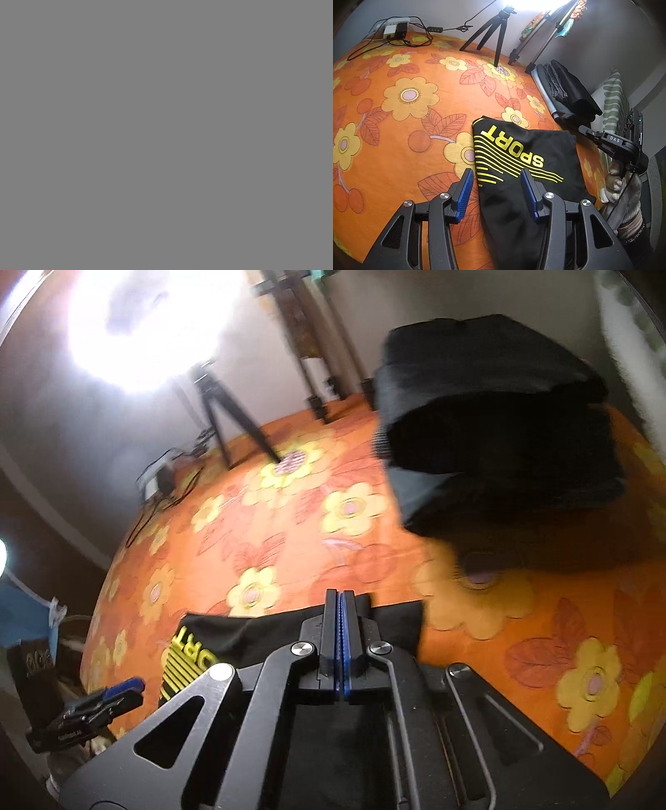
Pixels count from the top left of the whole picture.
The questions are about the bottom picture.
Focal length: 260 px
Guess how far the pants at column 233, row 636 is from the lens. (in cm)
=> Its depth is about 19.5 cm.
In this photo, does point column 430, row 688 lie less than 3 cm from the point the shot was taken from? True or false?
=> false
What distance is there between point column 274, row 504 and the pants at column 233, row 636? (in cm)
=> About 17.4 cm.
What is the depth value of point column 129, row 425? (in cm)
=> Around 47.3 cm.
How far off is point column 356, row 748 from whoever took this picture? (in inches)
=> Somewhere near 4.7 in.
